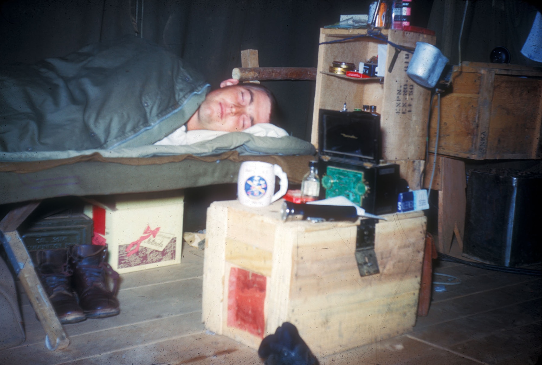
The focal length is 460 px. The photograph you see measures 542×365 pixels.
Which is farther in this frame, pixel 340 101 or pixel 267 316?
pixel 340 101

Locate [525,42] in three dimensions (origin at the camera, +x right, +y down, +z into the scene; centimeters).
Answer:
(156, -86, 285)

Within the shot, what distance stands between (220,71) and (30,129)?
1.13 metres

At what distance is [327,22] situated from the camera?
2764 millimetres

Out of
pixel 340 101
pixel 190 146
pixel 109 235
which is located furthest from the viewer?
pixel 340 101

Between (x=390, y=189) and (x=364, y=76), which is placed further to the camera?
(x=364, y=76)

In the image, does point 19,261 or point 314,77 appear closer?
point 19,261

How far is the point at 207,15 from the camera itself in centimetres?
238

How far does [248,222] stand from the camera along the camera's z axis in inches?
54.9

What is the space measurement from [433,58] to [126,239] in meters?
1.44

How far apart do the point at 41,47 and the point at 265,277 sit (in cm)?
152

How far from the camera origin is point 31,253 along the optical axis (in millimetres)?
1701

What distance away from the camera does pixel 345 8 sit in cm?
281

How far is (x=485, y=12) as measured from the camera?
2994 millimetres

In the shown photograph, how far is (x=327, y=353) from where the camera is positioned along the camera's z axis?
4.58 feet

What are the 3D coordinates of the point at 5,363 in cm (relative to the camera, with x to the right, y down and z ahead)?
(-72, 49, 127)

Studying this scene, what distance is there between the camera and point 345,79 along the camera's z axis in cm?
230

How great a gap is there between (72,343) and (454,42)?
8.84 ft

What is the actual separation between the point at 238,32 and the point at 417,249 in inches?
60.7

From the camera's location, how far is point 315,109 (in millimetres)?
2250

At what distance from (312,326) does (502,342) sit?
2.35ft

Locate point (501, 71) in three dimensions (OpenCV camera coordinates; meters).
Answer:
(1.11, -0.54, 2.24)

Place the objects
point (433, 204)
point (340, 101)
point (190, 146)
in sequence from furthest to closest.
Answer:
point (433, 204) → point (340, 101) → point (190, 146)
